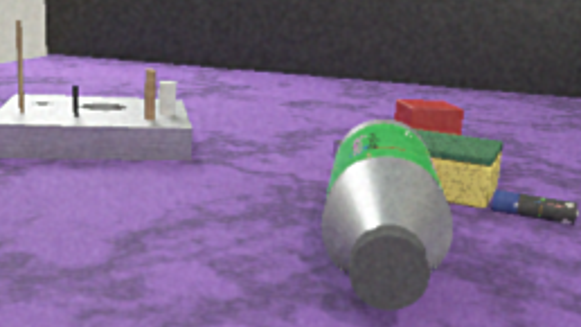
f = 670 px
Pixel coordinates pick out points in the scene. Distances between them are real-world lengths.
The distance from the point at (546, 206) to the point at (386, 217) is 19.2 cm.
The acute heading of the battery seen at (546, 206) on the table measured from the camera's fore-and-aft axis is 69 deg.
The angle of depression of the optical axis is 14 deg.
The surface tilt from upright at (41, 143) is 0 deg.
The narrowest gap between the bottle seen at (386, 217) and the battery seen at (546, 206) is 5.0 cm.
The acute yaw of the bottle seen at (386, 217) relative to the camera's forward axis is 6 deg.
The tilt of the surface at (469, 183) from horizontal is 90 deg.
